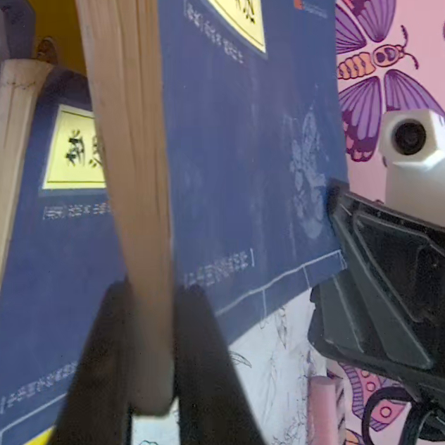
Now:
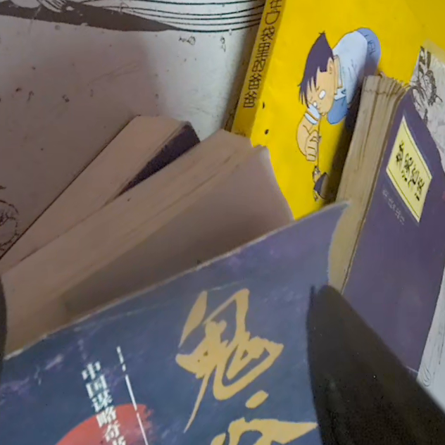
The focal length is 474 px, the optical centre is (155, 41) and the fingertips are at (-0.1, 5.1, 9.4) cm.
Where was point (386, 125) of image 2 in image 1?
[24, 130]
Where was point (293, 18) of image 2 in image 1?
out of view
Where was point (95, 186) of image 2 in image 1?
out of view
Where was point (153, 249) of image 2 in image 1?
out of view
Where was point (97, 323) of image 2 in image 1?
out of view
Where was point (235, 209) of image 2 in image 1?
out of view
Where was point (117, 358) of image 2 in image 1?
out of view
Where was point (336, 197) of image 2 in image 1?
out of view
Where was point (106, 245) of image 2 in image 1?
out of view
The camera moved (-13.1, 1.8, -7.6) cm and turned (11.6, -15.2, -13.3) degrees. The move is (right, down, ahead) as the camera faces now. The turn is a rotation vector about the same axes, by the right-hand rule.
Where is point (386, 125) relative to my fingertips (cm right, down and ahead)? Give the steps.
Match in image 1: (24, 130)
Lens distortion: small
Without the rotation = (24, 130) rotated by (-11.6, 15.2, 13.3) degrees = (121, 209)
Disparity in x = 121 − 386 = -265 px
Pixels from centre = 121 − 155 = -34 px
Depth = (focal length × move right − pixels from centre × move ahead) ÷ disparity = (474 × (-13.1) − (-34) × (-7.6)) ÷ (-265) = (-6209.4 − 258.4) ÷ (-265) = -6467.8 ÷ (-265) = 24.4 cm
Right of the camera ≈ 12.0 cm
Down from the camera ≈ 4.1 cm
Offset = (right, down, depth) − fingertips = (12.0, 4.1, 24.4) − (-0.1, 5.1, 9.4) = (12.1, -1.0, 15.0) cm
Between the fingers? no
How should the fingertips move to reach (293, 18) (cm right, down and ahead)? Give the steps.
Match in image 1: out of view, so can't triangulate
Estimated depth ≈ 22.1 cm
Right of the camera = (x − centre x) × depth ÷ focal length = (293 − 155) × 22.1 ÷ 474 = 6.4 cm
Down from the camera = (y − centre y) × depth ÷ focal length = (18 − 41) × 22.1 ÷ 474 = -1.1 cm
Offset = (right, down, depth) − fingertips = (6.4, -1.1, 22.1) − (-0.1, 5.1, 9.4) = (6.5, -6.2, 12.7) cm
Between the fingers? no
